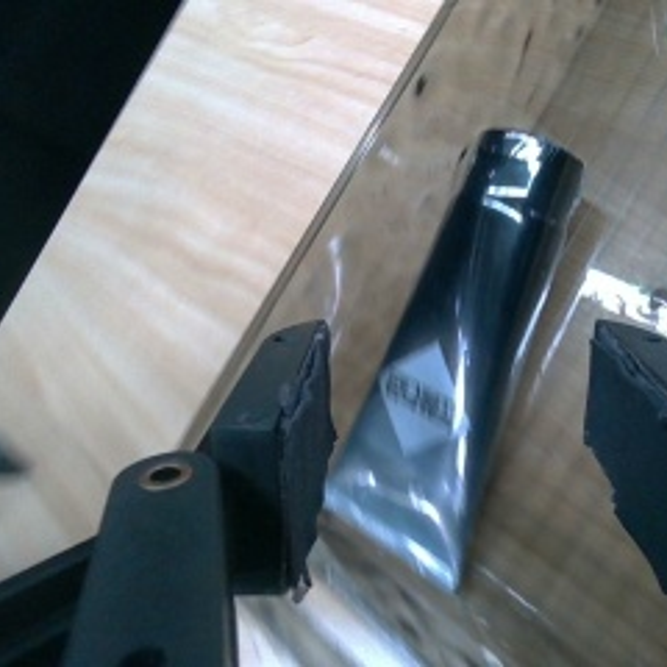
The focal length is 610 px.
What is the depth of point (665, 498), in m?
0.077
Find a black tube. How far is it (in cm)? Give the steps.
Position in the image: (473, 362)
Edges: (389, 547), (513, 132)
Size in the image = √((513 - 389)² + (547 - 132)²) = 433 px
Real size ≈ 14.4 cm
Distance = focal length · real size / size in the image = 610 · 14.4 / 433 = 20.3 cm
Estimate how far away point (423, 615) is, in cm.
20.8
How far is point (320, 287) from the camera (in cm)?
18.2
